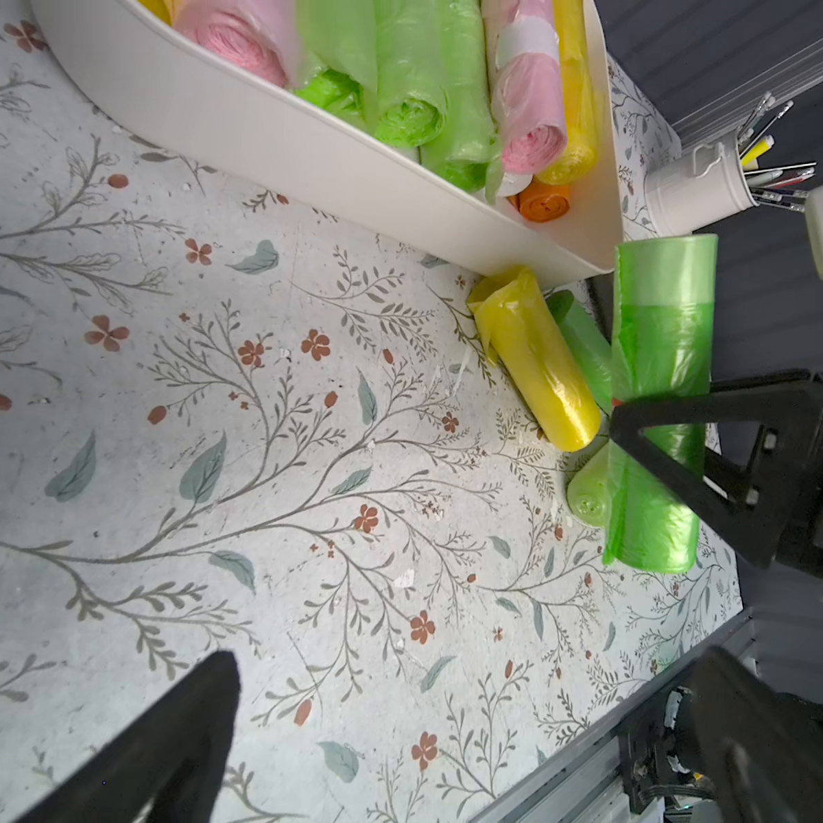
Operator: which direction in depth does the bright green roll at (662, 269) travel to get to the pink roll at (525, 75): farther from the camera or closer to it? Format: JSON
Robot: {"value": "farther"}
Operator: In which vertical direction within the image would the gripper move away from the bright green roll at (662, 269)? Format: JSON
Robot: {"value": "down"}
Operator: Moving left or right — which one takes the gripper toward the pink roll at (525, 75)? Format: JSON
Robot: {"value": "right"}
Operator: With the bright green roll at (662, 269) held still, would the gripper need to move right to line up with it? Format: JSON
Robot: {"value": true}
